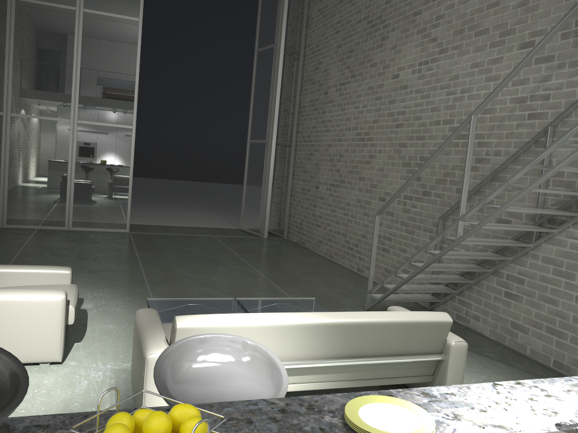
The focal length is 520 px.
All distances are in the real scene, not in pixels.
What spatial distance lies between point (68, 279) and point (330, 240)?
5.35 meters

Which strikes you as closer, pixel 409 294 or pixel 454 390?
pixel 454 390

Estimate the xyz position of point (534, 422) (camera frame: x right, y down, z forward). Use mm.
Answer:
(642, 540, 1369)

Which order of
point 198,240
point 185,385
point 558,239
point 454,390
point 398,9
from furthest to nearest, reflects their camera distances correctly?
1. point 198,240
2. point 398,9
3. point 558,239
4. point 185,385
5. point 454,390

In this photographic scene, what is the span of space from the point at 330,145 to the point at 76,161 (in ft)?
15.2

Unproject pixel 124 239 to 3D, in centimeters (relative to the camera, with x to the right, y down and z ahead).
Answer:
(-290, 41, 923)

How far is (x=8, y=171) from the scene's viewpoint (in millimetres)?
9223

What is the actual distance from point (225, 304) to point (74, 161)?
20.0 ft

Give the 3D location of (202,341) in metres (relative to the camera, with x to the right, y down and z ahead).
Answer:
(-0.32, 0.47, 1.94)

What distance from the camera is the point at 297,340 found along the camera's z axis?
3.09m

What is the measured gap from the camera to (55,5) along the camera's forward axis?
30.0 ft

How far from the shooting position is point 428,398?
4.79 feet

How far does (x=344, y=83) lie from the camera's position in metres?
8.93

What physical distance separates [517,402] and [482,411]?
0.15m

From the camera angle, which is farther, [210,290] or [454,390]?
[210,290]

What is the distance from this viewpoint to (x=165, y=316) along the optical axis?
4295 millimetres

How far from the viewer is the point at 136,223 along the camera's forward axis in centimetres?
1135

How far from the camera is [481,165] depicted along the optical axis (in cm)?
562

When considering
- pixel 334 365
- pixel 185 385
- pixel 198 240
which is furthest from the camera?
pixel 198 240

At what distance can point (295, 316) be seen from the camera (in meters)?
3.08

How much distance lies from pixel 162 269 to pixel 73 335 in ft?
9.11

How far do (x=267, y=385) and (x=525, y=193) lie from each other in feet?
9.26

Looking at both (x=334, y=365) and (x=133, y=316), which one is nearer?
(x=334, y=365)
